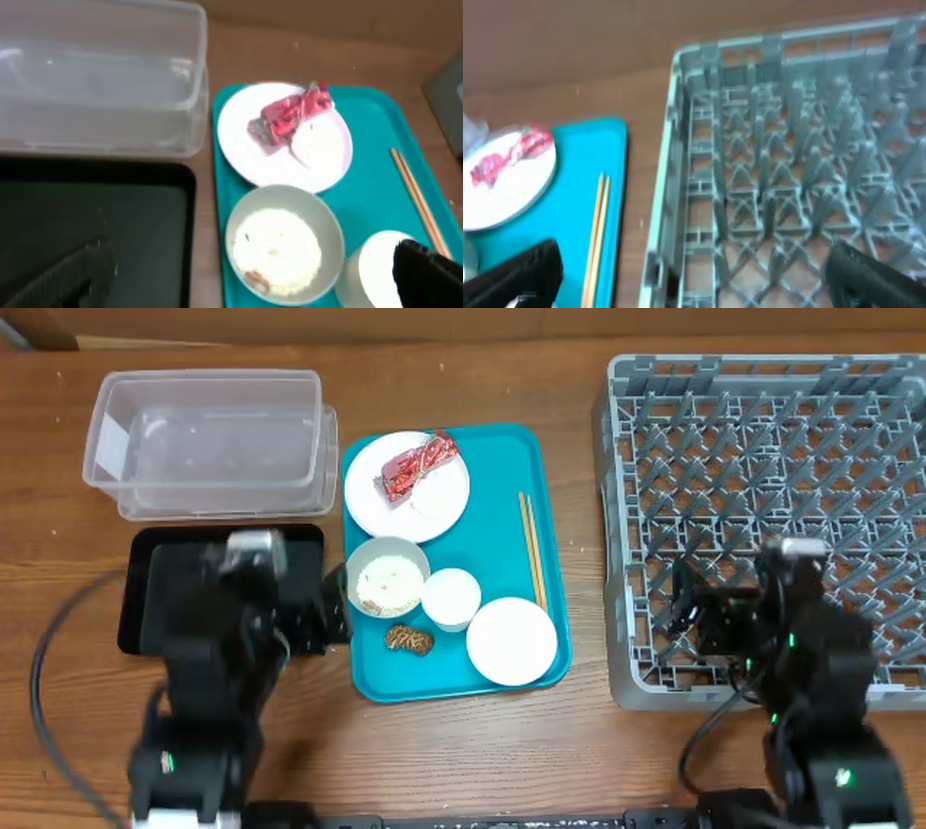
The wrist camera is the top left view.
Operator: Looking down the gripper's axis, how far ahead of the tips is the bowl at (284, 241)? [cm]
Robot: 17.2
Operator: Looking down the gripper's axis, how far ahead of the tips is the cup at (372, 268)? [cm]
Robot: 11.0
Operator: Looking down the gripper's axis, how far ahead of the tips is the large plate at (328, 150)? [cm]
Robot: 29.3
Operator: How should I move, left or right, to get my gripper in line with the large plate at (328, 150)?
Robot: right
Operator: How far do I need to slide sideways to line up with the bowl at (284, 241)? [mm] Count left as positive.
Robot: -31
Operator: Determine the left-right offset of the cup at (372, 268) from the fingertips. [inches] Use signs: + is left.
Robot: -4.0
